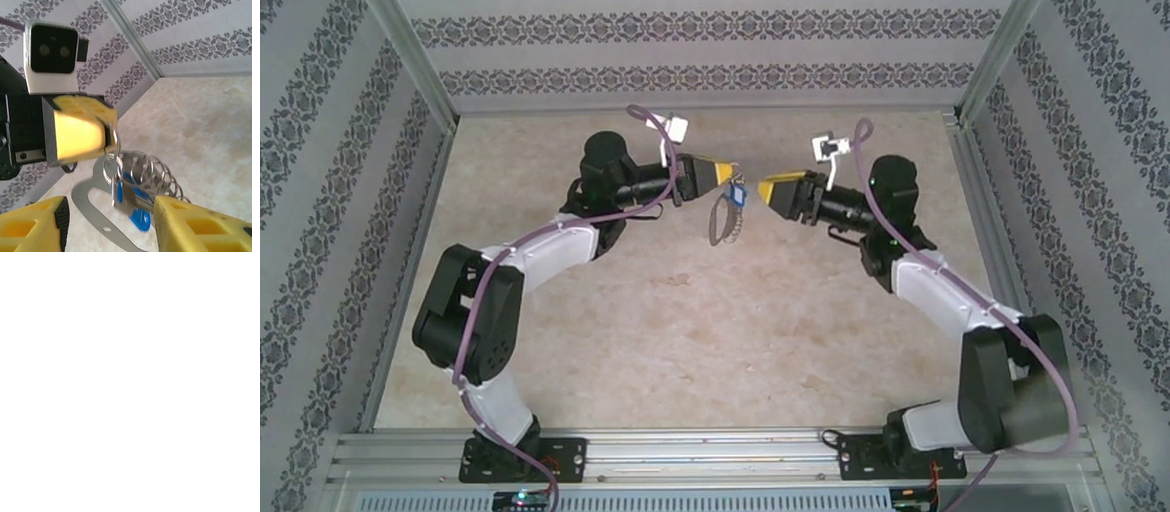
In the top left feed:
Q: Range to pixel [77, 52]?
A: ~0.195 m
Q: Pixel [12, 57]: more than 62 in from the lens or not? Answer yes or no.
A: no
